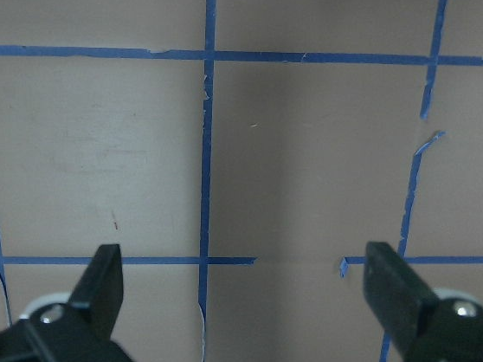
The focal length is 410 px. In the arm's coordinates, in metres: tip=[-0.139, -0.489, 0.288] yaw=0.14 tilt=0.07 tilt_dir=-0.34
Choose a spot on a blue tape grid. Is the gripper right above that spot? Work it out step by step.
Blue tape grid: at (208, 122)
Where the gripper would land: (213, 128)
Error right in the image ≈ -0.006 m
Error up in the image ≈ 0.007 m
Image right, in the arm's axes = (cos(yaw), sin(yaw)) = (cos(0.14), sin(0.14)) = (0.990, 0.140)
Image up, in the arm's axes = (-sin(yaw), cos(yaw)) = (-0.140, 0.990)
Move = error right × image right + error up × image up = -0.006 × (0.990, 0.140) + 0.007 × (-0.140, 0.990) = (-0.007, 0.006) m
New position = tip + move = (-0.139, -0.489) + (-0.007, 0.006) = (-0.146, -0.483) m
Distance to move = √((-0.007)² + 0.006²) = 0.009 m
Lined up (within 0.02 m)? 0.009 < 0.02, so yes
